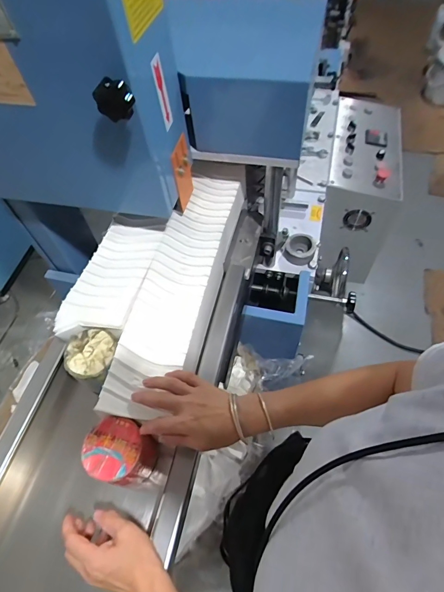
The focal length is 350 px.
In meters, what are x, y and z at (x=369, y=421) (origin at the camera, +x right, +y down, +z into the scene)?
(0.126, 0.107, 0.301)

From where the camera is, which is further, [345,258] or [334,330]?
[334,330]

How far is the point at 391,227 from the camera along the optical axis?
1.659 metres

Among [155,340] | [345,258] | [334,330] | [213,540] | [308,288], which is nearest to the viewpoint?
[155,340]

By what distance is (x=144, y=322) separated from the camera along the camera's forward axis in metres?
0.570

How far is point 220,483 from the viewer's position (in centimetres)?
73.6

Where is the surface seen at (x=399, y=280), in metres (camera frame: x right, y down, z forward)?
(0.870, -0.078, 1.734)

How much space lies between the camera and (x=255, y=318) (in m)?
0.817

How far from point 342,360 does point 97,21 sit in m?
1.552

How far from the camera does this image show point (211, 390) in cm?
47.8

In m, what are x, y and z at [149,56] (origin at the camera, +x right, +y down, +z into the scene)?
(-0.095, -0.313, 0.462)

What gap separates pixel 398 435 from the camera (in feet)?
0.848

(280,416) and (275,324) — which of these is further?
(275,324)

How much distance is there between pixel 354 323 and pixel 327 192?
0.742m

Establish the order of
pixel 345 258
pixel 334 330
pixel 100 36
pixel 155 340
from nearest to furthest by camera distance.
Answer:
pixel 100 36, pixel 155 340, pixel 345 258, pixel 334 330

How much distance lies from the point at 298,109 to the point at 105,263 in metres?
0.439

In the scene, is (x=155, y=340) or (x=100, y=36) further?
(x=155, y=340)

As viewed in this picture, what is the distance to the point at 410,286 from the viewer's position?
174.4cm

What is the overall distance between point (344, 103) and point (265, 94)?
0.855m

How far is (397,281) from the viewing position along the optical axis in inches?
68.30

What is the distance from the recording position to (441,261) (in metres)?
1.724

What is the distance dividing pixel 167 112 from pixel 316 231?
1.993ft

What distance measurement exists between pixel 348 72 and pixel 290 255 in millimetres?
1990
